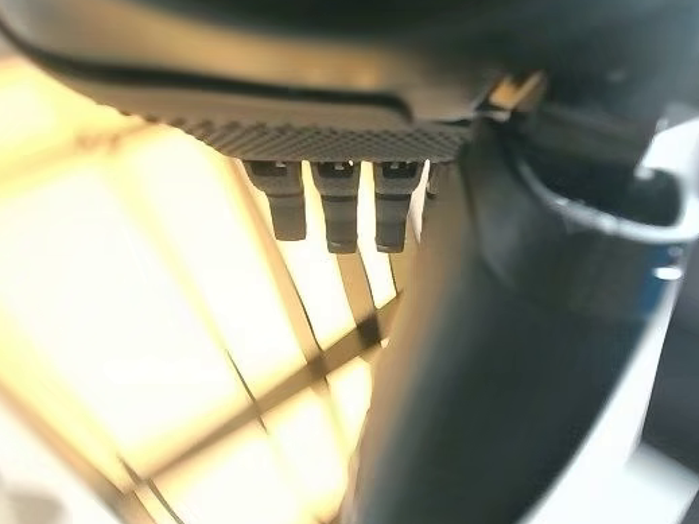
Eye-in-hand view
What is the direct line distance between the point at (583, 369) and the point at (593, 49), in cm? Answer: 4.5
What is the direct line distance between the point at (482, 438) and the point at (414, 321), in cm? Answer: 2.3
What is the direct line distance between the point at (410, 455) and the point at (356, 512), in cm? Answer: 3.2
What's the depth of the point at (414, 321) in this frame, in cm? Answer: 7.0
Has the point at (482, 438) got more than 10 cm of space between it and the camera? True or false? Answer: False.
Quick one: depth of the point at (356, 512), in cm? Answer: 9.3
